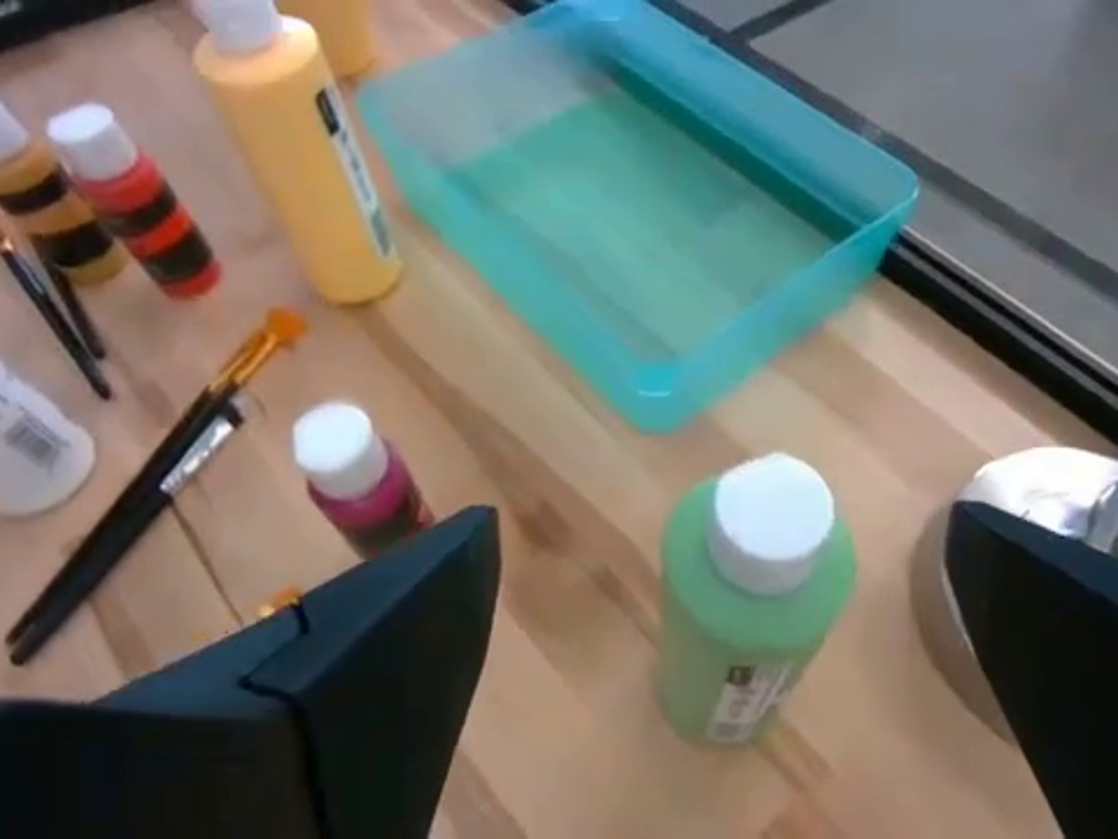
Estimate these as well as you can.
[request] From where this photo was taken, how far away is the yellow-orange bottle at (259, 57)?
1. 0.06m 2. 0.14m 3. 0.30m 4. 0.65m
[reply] 3. 0.30m
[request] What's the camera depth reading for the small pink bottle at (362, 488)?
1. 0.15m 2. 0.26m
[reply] 2. 0.26m
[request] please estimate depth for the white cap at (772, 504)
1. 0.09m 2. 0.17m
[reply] 2. 0.17m
